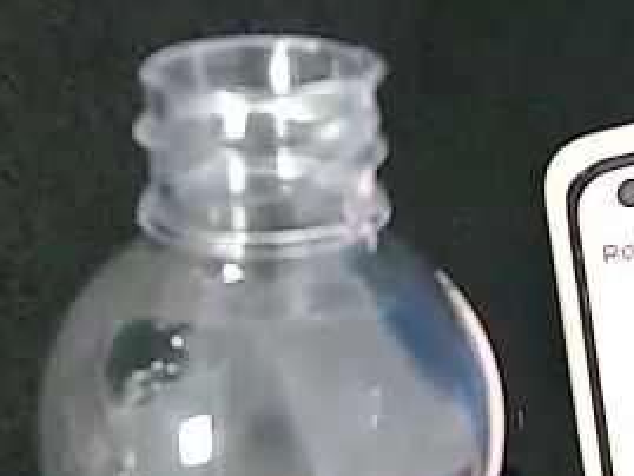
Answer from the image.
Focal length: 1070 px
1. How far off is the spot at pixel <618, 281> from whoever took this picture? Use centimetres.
~19.1 centimetres.
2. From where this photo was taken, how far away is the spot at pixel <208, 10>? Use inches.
~7.2 inches.
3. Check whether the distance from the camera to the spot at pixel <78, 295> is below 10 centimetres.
No.
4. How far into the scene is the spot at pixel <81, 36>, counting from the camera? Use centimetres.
~18.0 centimetres.
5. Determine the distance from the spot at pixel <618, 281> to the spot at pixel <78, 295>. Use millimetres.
~96 millimetres.
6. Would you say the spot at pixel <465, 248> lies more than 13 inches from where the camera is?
No.
